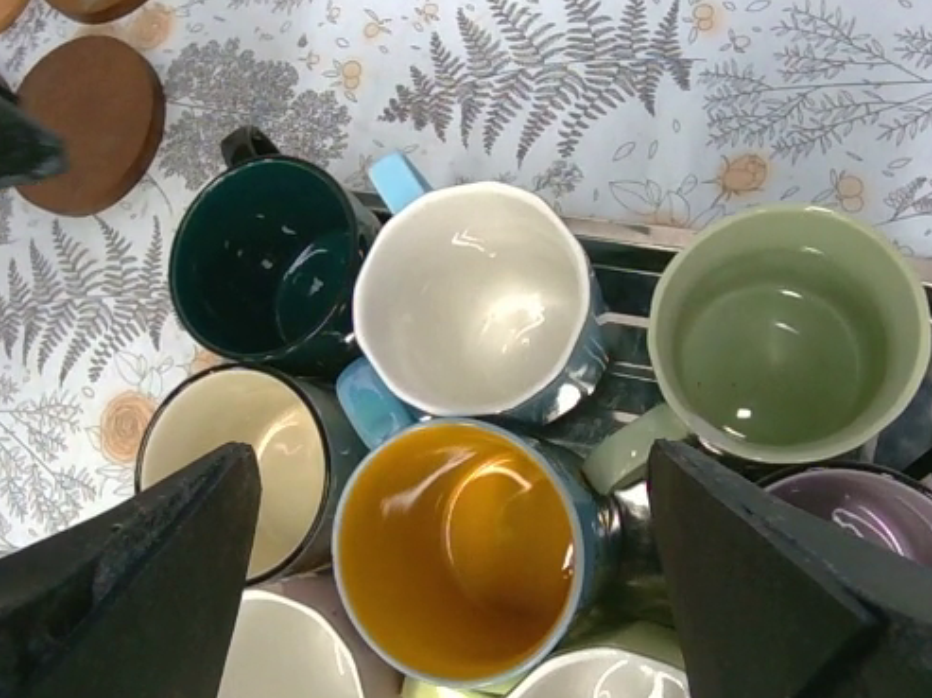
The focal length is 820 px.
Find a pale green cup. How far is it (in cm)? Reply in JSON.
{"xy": [785, 333], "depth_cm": 34.6}
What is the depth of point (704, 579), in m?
0.117
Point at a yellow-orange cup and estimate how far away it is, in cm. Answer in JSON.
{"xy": [481, 551], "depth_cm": 33.4}
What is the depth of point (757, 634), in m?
0.097
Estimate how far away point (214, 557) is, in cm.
12.3
